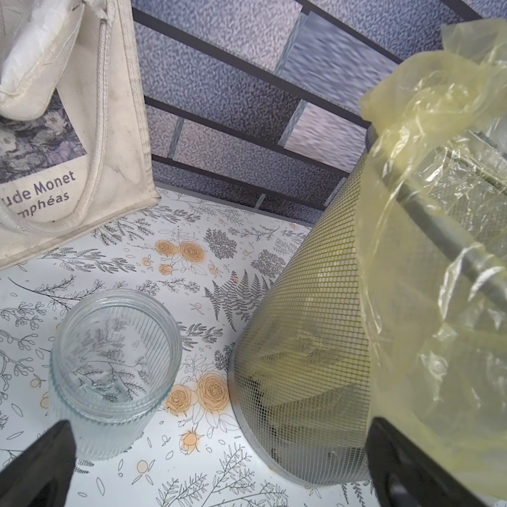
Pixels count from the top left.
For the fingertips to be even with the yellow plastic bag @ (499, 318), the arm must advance 3.3 centimeters.
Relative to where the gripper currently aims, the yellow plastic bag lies 11.1 centimeters right and 1.7 centimeters up.
